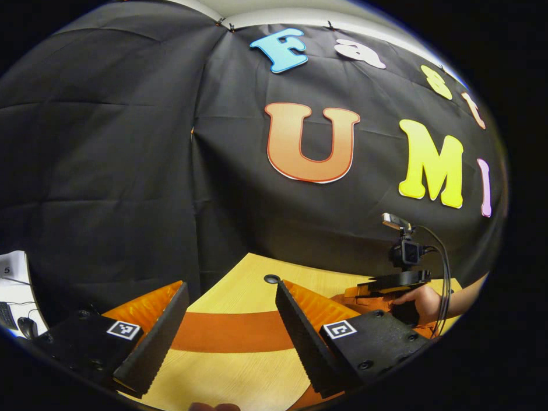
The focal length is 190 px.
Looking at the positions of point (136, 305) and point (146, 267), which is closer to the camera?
point (136, 305)

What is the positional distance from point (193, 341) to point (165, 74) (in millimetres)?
941

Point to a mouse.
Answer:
(27, 328)

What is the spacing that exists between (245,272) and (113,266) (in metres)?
0.472

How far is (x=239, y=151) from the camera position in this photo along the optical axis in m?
0.603

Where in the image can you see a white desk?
[6,285]

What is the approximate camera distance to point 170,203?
1.911ft

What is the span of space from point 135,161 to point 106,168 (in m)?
0.106

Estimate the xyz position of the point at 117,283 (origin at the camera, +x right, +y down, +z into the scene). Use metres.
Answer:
(-0.539, 0.324, 0.434)

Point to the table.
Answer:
(237,373)

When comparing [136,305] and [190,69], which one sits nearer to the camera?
[136,305]

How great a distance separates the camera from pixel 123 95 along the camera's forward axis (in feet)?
1.230

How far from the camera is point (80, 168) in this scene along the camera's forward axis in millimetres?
325

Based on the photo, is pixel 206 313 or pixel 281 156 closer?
pixel 206 313

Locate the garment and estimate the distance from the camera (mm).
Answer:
[231,332], 289 mm

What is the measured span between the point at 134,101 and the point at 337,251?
0.929 metres

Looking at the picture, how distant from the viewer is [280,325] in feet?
1.113

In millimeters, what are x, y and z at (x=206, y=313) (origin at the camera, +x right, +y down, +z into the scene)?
(-137, 274, 330)

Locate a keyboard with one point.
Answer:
[1,313]

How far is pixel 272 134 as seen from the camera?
22.88 inches

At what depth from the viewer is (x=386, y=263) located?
57.0cm

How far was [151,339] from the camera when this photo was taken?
5.1cm
